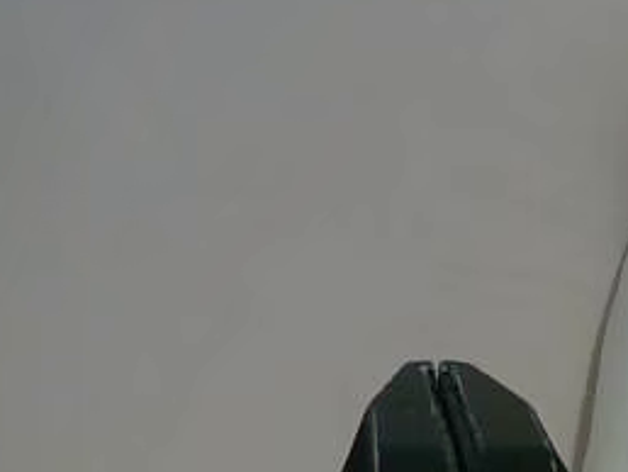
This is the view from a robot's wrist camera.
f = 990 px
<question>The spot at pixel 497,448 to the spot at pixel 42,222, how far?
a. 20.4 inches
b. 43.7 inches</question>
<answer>a.</answer>
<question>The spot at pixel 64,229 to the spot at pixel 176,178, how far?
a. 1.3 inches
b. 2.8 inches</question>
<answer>b.</answer>
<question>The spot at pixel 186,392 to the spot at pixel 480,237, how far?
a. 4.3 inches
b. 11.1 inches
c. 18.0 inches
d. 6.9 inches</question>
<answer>d.</answer>
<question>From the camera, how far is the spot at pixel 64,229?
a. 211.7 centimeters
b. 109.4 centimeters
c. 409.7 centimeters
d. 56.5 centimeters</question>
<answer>d.</answer>
